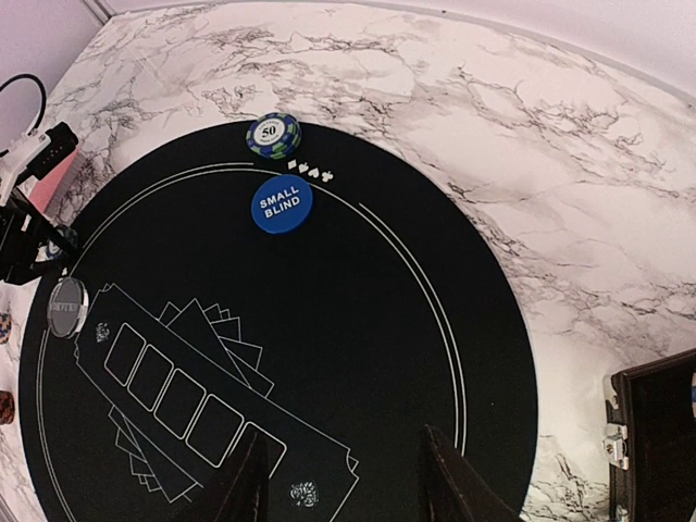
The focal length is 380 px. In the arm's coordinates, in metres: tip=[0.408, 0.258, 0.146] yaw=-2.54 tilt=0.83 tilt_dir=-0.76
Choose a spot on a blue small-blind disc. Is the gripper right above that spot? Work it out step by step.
Blue small-blind disc: at (281, 203)
Going straight down, the gripper lands at: (388, 416)
Offset right in the image ≈ -0.072 m
Offset up in the image ≈ 0.151 m
Image right, in the arm's axes = (cos(yaw), sin(yaw)) = (cos(-2.54), sin(-2.54)) = (-0.824, -0.566)
Image up, in the arm's axes = (-sin(yaw), cos(yaw)) = (0.566, -0.824)
Move = offset right · image right + offset up · image up = -0.072 · (-0.824, -0.566) + 0.151 · (0.566, -0.824) = (0.145, -0.084) m
Target = tip + move = (0.408, 0.258) + (0.145, -0.084) = (0.553, 0.174) m
Length of the move = √(0.145² + (-0.084)²) = 0.168 m
Lined up (within 0.02 m)? 0.168 ≥ 0.02, so no
